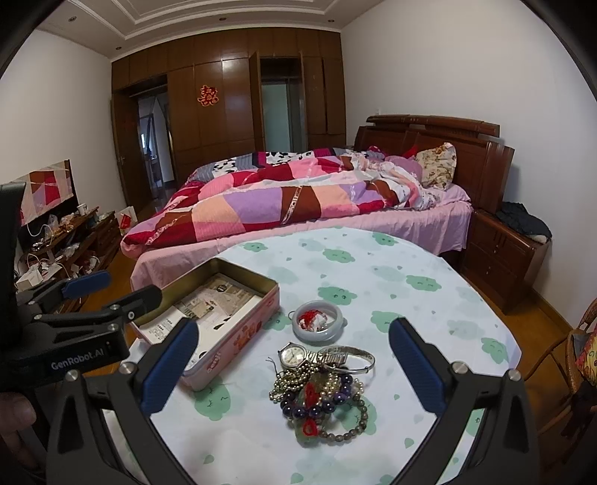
Q: Give me the depth of the bed at [299, 202].
A: 1.00 m
Q: Quick one: depth of the point at [264, 61]?
A: 2.46 m
Q: What's the range from the camera to the point at [124, 121]?
A: 2.38 m
Q: Say how much deeper the point at [112, 194] sits than the wristwatch at [292, 354].
A: 2.09 m
Q: Would the point at [306, 74] be more than 1.2 m from the camera in this shot? Answer yes or no.
A: yes
Q: Tell me the distance between the camera and the point at [259, 132].
A: 2.83 m
Q: How far into the scene is the point at [468, 195], counting from the camera?
A: 1.19 m
